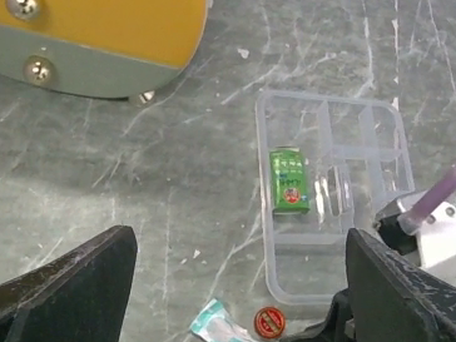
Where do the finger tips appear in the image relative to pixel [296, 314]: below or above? Above
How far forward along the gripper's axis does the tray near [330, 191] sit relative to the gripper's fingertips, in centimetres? 22.3 cm
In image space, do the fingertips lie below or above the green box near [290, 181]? Below
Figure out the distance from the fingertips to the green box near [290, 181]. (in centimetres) 30.1 cm
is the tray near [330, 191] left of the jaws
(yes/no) No
